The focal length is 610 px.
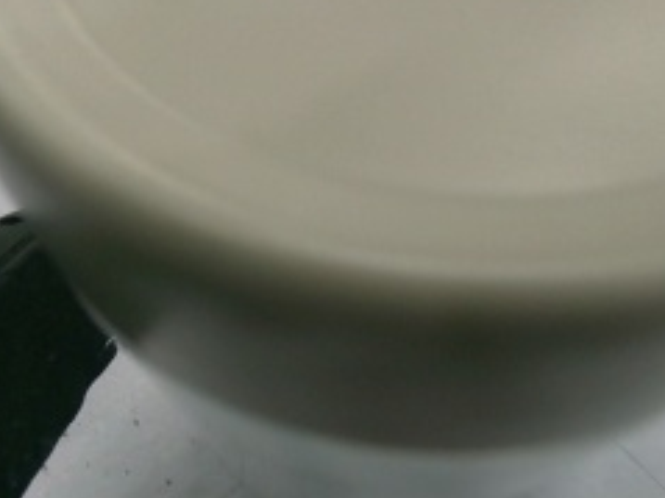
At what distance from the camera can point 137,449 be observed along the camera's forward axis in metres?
0.13

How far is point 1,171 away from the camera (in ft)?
0.56

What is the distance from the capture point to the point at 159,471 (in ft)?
0.43

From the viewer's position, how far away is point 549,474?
12.5 centimetres

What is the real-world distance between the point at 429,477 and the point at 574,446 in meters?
0.04

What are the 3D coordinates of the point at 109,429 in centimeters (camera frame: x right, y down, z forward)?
(-4.9, 4.0, 13.6)

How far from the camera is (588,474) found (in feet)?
0.42

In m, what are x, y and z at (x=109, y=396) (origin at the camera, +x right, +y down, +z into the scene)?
(-0.050, 0.033, 0.138)

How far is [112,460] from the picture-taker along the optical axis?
13.3cm

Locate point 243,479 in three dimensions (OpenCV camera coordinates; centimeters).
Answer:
(-1.9, 4.9, 12.6)

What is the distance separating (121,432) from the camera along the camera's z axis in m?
0.14

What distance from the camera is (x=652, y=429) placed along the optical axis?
131 mm

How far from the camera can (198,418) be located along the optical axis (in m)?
0.13
